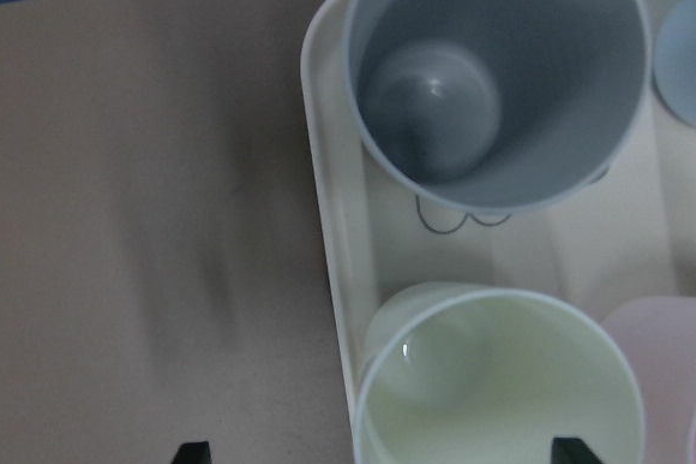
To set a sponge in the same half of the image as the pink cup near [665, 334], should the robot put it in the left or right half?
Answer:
right
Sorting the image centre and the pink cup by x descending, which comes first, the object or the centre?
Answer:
the object
